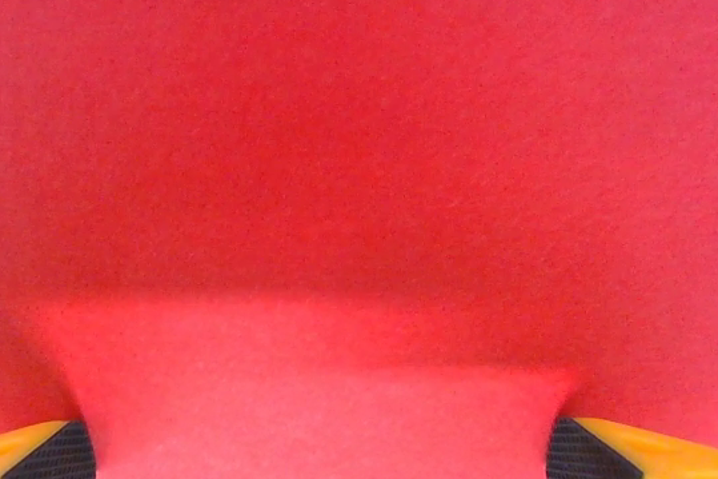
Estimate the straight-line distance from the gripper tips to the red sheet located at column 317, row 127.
5.6 centimeters
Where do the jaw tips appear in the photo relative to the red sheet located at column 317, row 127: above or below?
below
